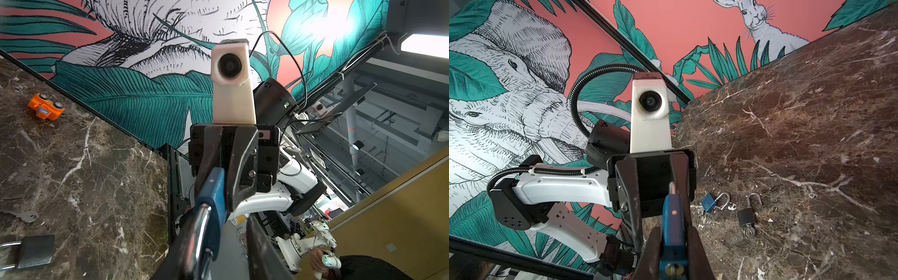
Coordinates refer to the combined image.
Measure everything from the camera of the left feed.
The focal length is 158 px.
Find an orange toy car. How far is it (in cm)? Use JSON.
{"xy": [46, 107], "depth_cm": 28.7}
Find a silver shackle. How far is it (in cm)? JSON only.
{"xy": [198, 233], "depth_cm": 6.8}
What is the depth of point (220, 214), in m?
0.09
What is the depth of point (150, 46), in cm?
43.2
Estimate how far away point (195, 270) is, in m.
0.06
